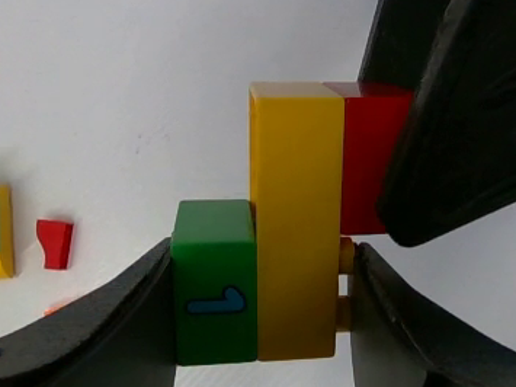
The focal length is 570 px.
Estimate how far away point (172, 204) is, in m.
0.39
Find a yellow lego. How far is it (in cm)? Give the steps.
Position in the image: (297, 117)
Opposite edges: (255, 221), (339, 221)
Span in pixels = 339 - 255 = 84 px
Physical span ~ 1.9 cm
Distance from the camera = focal length * physical span / span in pixels = 570 * 1.9 / 84 = 12.9 cm
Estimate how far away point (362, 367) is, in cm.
11.6
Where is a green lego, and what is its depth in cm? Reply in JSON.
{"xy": [212, 248], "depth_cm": 12.7}
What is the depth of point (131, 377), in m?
0.10
